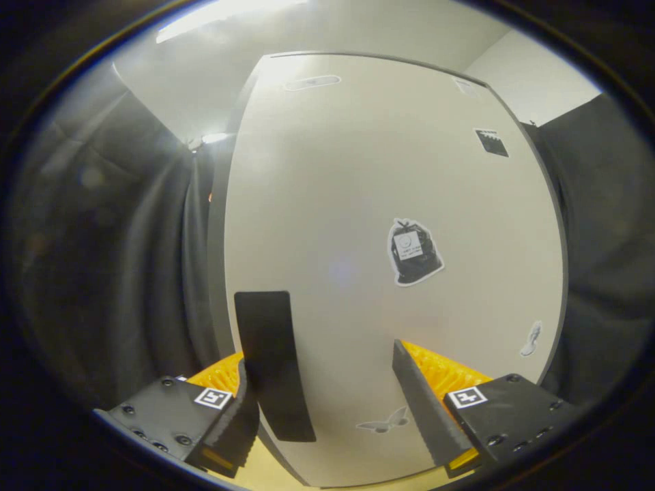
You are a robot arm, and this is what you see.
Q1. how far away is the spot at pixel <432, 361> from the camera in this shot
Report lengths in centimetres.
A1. 10.2

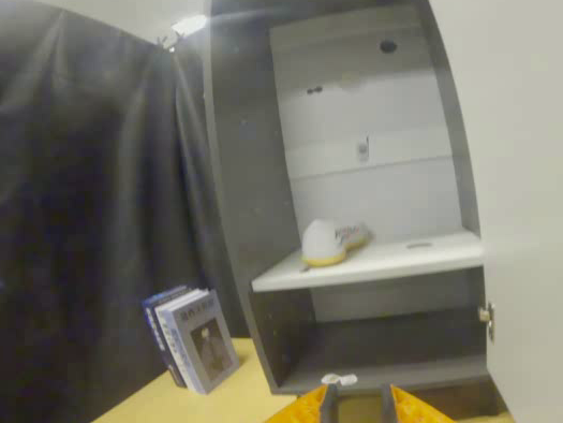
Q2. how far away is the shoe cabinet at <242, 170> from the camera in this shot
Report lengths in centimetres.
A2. 55.0

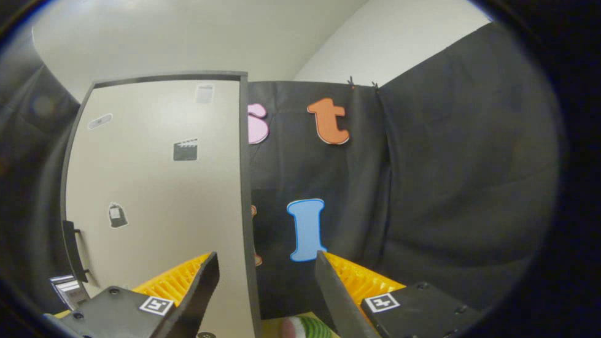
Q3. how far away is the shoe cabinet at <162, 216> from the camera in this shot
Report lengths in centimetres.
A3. 25.8

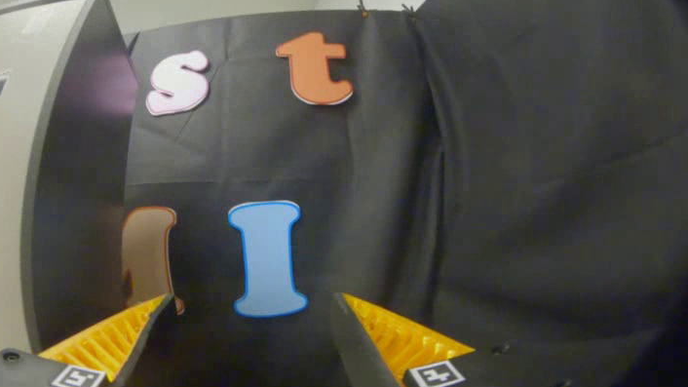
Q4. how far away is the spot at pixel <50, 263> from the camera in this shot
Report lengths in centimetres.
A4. 23.1

